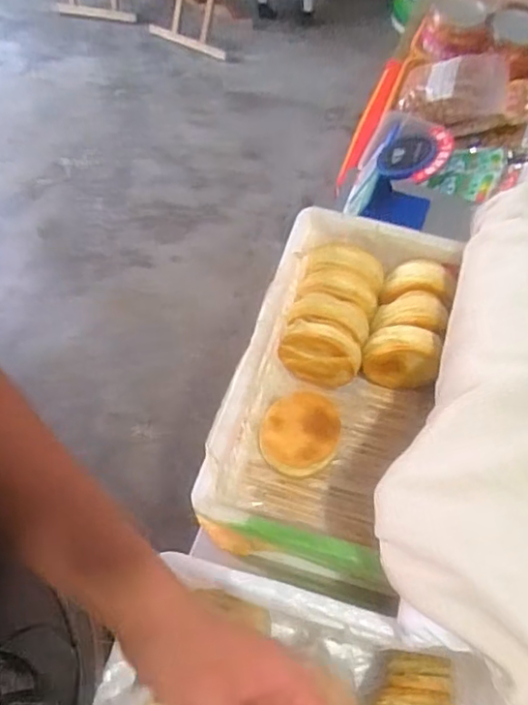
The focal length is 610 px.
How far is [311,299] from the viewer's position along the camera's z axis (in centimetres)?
74.6

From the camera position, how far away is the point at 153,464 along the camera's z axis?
5.178 feet

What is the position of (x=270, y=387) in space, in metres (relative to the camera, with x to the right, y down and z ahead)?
(0.011, 0.053, 0.799)

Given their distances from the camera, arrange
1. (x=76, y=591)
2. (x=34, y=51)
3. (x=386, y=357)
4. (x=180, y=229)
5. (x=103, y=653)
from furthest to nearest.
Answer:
(x=34, y=51) → (x=180, y=229) → (x=386, y=357) → (x=103, y=653) → (x=76, y=591)

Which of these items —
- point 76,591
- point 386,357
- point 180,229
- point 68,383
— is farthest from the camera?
point 180,229

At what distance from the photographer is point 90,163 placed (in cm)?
220.3

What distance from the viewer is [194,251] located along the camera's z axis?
6.525 ft

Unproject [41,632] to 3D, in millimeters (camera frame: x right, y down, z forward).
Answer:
(-153, 196, 407)

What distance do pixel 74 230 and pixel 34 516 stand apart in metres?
1.796

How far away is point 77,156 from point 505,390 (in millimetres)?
1977

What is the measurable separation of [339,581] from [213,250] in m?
1.468

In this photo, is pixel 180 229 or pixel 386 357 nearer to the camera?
pixel 386 357

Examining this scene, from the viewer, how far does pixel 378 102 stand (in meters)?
1.202

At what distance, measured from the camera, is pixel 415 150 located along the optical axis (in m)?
0.809

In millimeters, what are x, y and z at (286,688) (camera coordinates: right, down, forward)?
(13, 181, 305)

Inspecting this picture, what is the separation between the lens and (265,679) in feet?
1.001

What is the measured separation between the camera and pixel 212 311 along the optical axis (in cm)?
183.7

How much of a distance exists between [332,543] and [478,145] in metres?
0.857

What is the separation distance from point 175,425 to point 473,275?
1.131 metres

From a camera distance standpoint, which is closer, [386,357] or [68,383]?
[386,357]

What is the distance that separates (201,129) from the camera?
2288 millimetres

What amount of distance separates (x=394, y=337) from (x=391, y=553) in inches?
11.44

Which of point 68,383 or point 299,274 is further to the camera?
point 68,383
